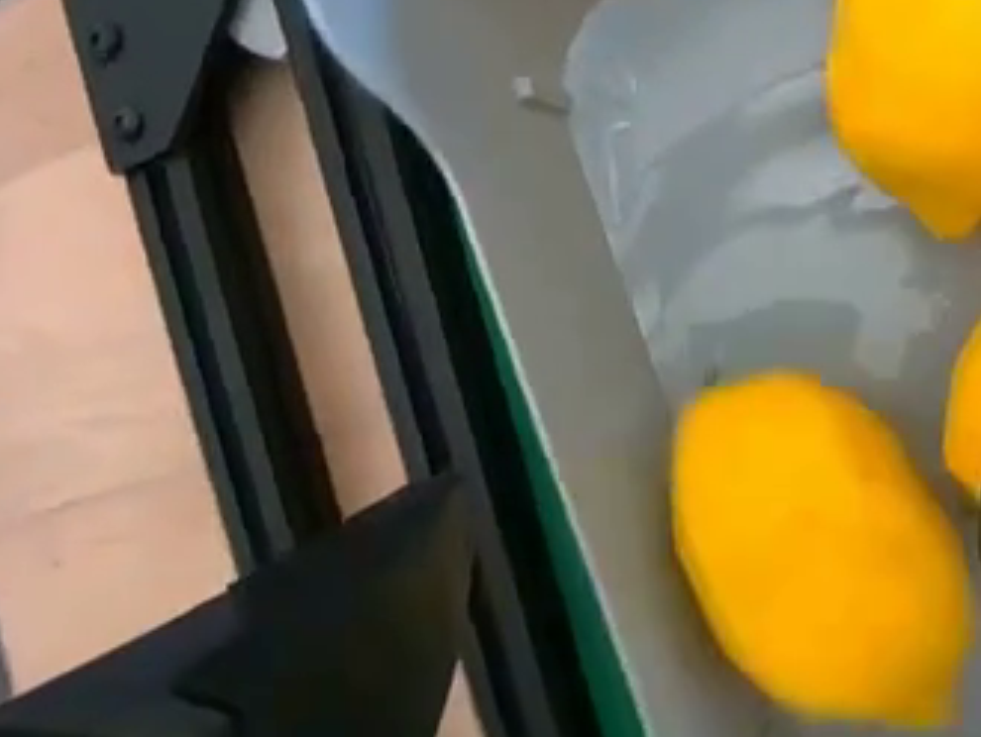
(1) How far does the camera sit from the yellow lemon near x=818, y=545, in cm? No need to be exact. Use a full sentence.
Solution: The distance from the camera to the yellow lemon near x=818, y=545 is 16 cm.
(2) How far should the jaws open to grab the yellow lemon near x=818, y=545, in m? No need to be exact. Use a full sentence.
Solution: The true width of the yellow lemon near x=818, y=545 is 0.04 m.
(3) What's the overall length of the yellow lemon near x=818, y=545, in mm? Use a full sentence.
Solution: The maximum extent of the yellow lemon near x=818, y=545 is roughly 64 mm.
